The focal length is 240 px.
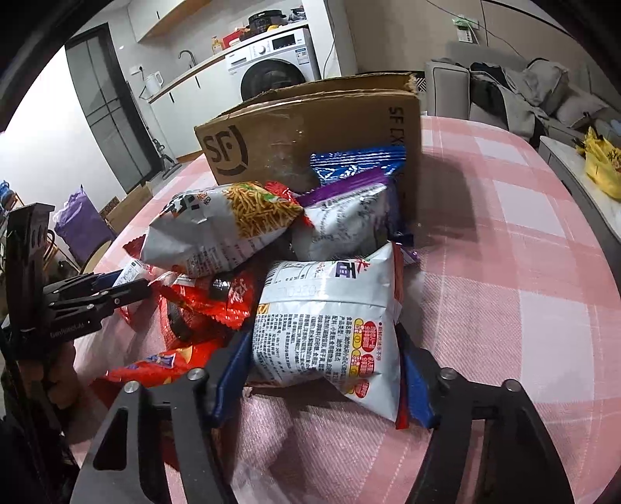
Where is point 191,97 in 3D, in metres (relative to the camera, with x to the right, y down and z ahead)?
(-1.382, -1.821, 1.757)

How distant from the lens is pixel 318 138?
170mm

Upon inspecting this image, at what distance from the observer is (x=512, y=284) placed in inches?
5.72

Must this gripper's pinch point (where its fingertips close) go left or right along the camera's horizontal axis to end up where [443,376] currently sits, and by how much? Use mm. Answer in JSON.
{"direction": "right", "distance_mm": 42}

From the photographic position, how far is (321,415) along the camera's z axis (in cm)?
12.1

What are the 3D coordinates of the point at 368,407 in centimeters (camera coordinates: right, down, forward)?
(2.1, 6.3, 9.4)

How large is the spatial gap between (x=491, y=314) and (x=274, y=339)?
145mm

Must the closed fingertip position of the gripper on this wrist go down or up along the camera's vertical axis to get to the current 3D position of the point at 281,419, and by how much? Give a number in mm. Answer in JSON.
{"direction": "down", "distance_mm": 55}

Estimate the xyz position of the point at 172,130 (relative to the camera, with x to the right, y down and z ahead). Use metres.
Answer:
(-1.848, -1.712, 2.147)

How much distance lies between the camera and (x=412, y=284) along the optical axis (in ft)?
0.547

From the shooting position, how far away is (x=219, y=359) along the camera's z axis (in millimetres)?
84

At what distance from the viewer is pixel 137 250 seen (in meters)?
0.113

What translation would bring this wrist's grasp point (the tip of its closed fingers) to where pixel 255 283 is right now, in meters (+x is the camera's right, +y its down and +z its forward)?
(-0.045, -0.027, 0.025)

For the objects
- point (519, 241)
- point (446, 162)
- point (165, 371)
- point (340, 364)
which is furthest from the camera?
point (446, 162)

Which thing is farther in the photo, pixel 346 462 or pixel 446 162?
pixel 446 162

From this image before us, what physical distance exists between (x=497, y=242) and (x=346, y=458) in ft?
0.685

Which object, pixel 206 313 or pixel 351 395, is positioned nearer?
pixel 351 395

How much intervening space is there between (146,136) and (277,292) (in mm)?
3325

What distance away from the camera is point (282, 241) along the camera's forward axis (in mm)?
157

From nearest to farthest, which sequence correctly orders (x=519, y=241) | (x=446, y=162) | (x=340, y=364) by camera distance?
(x=340, y=364) < (x=519, y=241) < (x=446, y=162)

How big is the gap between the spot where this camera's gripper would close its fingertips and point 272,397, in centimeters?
5.6

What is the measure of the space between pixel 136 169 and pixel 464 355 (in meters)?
3.342

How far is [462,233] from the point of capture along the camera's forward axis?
0.188 m

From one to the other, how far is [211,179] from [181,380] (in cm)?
39.9

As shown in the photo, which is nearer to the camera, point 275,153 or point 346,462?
point 346,462

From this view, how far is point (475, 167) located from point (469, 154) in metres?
0.043

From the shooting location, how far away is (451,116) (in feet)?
3.770
